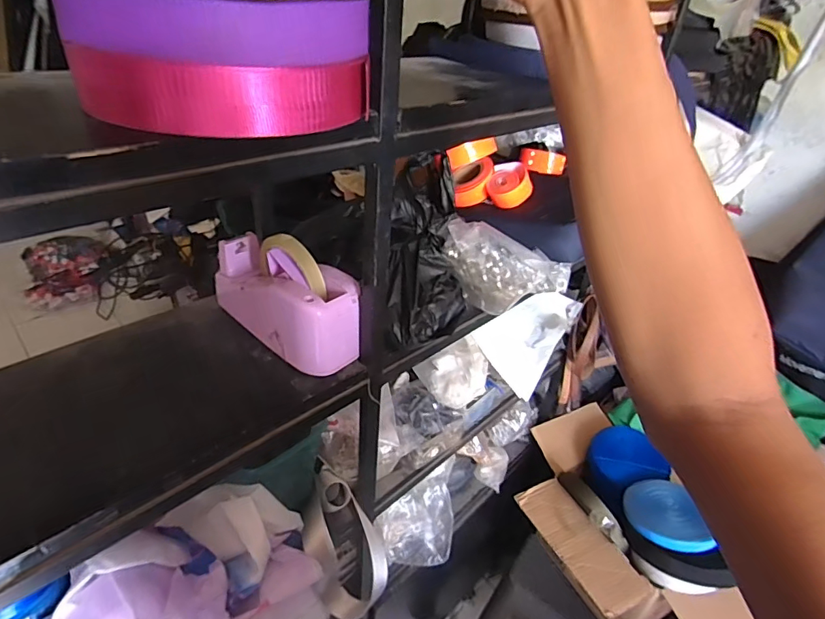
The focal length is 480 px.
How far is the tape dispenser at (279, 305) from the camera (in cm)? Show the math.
Edges: (218, 250), (359, 348)
True size ≈ 19.4 cm
Size in pixels = √((359 - 218)² + (348 - 250)²) = 172 px
Depth = focal length · true size / size in pixels = 480 · 19.4 / 172 = 54.1 cm
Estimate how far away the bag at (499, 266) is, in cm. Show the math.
Edges: (447, 230), (567, 289)
True size ≈ 17.3 cm
Size in pixels = √((567 - 447)² + (289 - 230)²) = 134 px
Depth = focal length · true size / size in pixels = 480 · 17.3 / 134 = 62.0 cm
